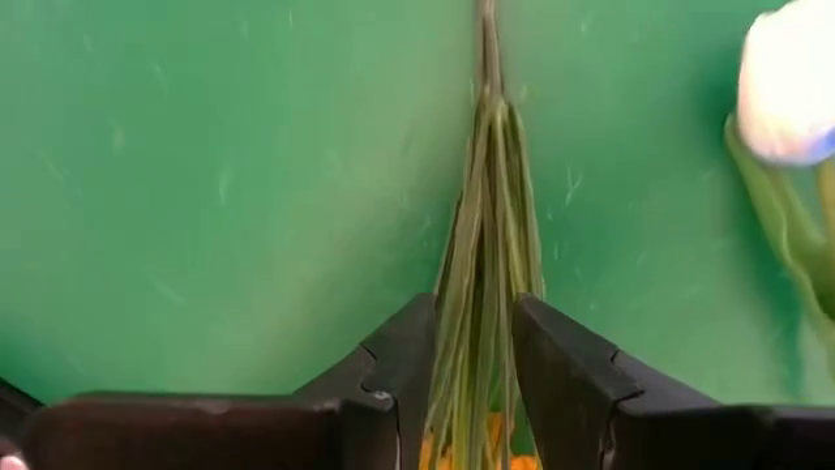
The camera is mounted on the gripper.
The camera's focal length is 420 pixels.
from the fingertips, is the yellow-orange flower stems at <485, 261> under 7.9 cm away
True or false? True.
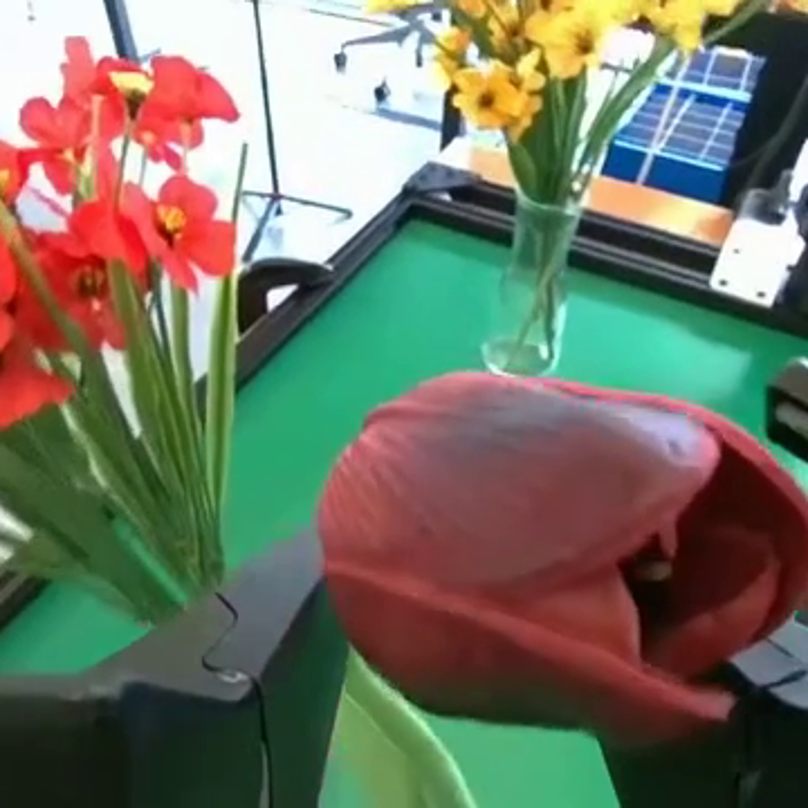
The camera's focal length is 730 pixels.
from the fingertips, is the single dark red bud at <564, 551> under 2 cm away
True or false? False.
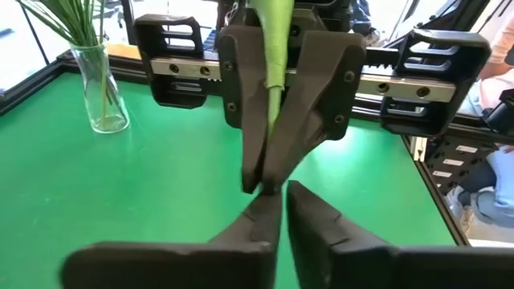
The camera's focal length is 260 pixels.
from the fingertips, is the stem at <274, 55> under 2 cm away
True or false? False.
